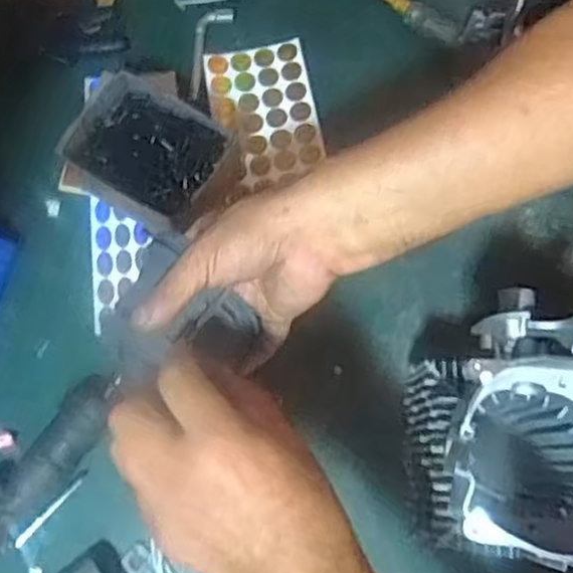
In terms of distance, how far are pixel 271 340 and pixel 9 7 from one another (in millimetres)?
450

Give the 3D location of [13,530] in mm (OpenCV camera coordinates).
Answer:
(-222, 191, 628)

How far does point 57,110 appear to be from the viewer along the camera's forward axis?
71.3 cm

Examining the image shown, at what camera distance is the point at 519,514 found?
1.688 feet

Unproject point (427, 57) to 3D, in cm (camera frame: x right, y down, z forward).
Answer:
(14.4, -23.4, 72.4)

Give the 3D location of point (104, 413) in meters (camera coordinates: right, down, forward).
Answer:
(-0.154, 0.102, 0.635)

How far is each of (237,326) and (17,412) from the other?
0.275 metres

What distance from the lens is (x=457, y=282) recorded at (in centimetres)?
70.5

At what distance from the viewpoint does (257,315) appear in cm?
50.2

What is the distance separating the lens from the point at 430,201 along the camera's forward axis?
41.7 cm

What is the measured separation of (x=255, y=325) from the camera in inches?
19.77

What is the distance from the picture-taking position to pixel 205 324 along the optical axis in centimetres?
48.4

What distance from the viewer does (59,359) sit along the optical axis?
2.227 feet

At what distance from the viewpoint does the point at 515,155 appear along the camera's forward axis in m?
0.399

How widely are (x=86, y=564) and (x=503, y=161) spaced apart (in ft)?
1.441

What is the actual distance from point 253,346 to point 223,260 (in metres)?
0.091

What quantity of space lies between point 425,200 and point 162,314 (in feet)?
0.557
